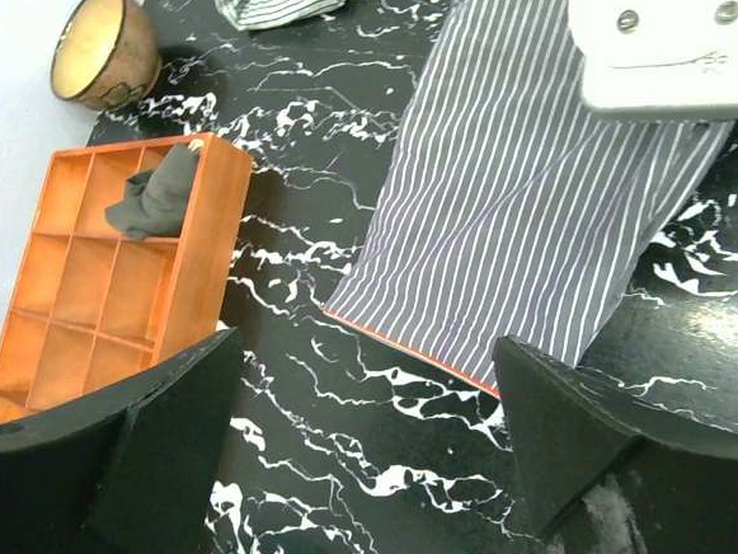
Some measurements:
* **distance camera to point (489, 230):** 29.2 cm.
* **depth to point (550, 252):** 27.4 cm.
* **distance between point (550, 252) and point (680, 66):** 16.4 cm.
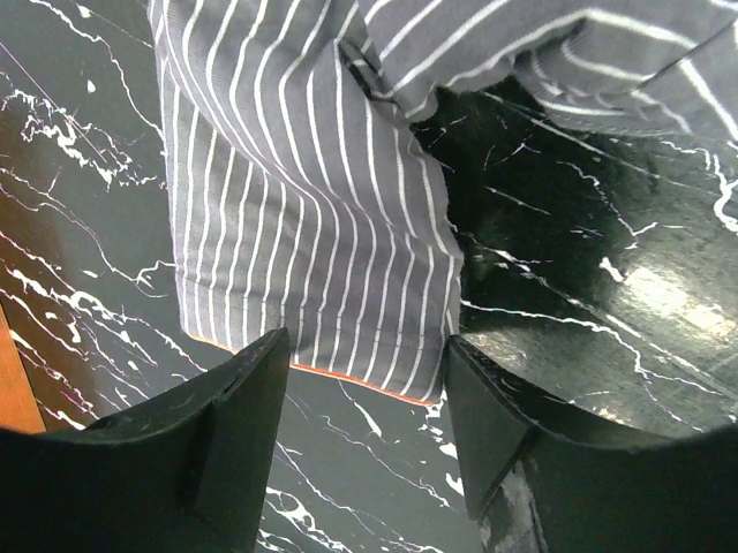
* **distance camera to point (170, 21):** 10.5 cm.
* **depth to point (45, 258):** 25.0 cm.
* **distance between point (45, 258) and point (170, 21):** 20.4 cm.
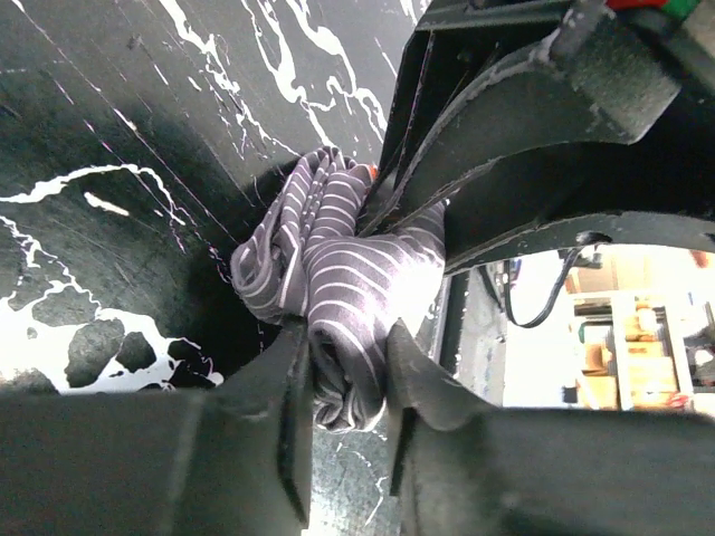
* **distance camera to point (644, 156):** 10.2 cm.
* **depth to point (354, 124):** 22.1 cm.
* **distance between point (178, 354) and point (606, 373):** 406.5 cm.
